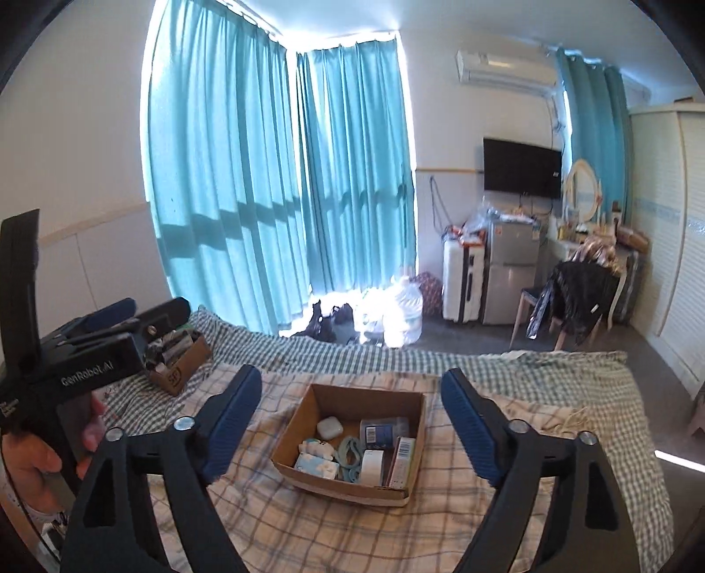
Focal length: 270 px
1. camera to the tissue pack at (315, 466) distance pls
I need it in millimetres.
That's 397 millimetres.
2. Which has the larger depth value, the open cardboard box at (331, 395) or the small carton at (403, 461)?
That's the open cardboard box.
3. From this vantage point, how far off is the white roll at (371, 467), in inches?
That's 14.2 inches.
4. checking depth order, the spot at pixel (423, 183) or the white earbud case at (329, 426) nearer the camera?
Should be the white earbud case at (329, 426).
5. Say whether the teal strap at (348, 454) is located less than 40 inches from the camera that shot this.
Yes
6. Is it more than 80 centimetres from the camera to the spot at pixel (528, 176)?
Yes
